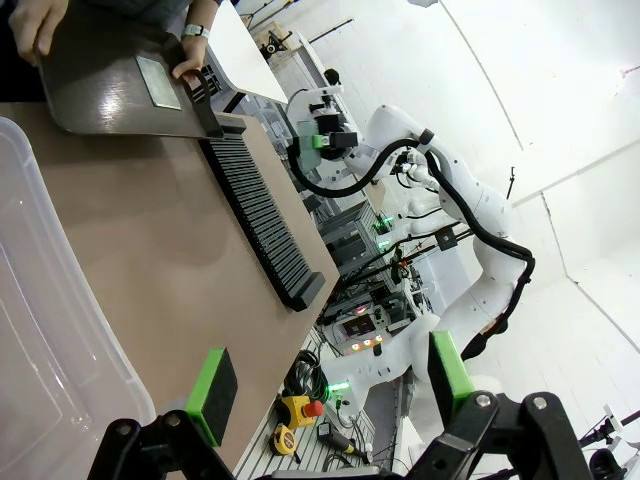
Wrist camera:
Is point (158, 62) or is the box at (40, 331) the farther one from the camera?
Point (158, 62)
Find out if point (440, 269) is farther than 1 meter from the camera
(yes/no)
Yes
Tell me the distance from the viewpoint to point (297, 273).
About 0.86 meters
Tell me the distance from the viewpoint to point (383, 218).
About 2.82 meters
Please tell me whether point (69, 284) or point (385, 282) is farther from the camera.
Point (385, 282)
